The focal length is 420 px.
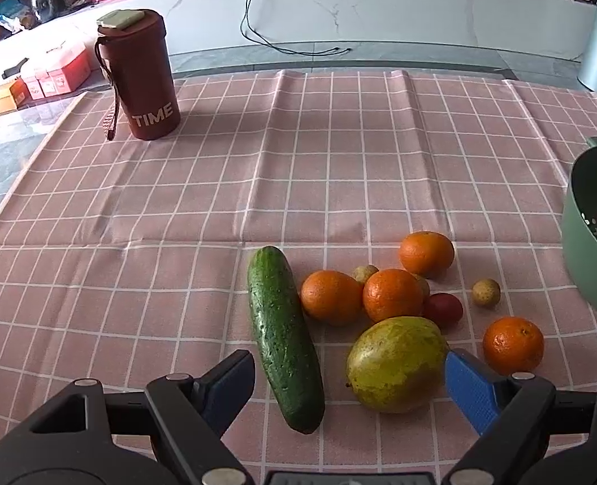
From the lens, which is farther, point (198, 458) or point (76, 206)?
point (76, 206)

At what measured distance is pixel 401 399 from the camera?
233 millimetres

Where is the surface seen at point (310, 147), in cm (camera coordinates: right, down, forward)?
(1.2, -10.7, 46.7)

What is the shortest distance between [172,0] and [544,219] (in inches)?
65.66

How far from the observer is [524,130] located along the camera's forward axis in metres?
0.472

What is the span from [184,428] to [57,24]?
2.075 m

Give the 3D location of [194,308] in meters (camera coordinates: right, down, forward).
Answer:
(-0.086, 0.053, 0.338)

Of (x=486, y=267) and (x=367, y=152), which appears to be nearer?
(x=486, y=267)

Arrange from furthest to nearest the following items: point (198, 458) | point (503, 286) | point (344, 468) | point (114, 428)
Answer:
point (503, 286) → point (344, 468) → point (114, 428) → point (198, 458)

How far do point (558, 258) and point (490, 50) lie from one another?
5.204 feet

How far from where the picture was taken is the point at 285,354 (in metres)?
0.270

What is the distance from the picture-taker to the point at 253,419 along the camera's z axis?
0.897ft

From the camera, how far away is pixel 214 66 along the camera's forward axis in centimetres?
154.0

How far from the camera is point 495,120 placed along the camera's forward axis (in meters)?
0.489

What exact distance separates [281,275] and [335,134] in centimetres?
22.9

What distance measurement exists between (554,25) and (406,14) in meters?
0.670

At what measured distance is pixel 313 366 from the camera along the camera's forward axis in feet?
0.879

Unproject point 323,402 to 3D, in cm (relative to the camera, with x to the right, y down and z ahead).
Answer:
(1.5, 10.3, 25.9)

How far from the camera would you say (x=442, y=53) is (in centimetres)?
151.1

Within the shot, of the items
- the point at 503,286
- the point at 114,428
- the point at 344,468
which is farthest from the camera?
the point at 503,286

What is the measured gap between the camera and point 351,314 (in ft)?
0.963

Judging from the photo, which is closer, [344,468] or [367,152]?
[344,468]

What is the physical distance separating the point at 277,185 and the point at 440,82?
1.029 feet
